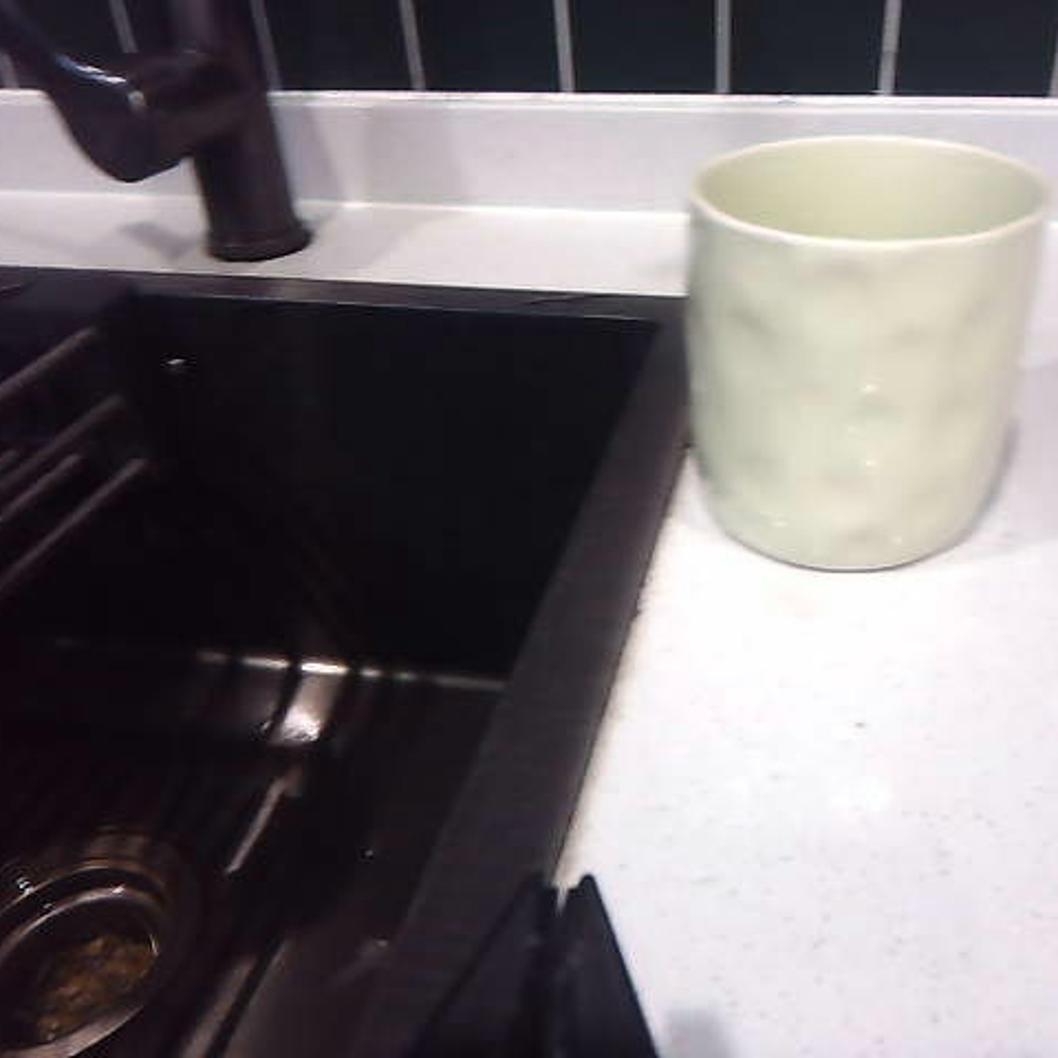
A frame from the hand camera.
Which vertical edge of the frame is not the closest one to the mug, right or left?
left
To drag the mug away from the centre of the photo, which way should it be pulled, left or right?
right
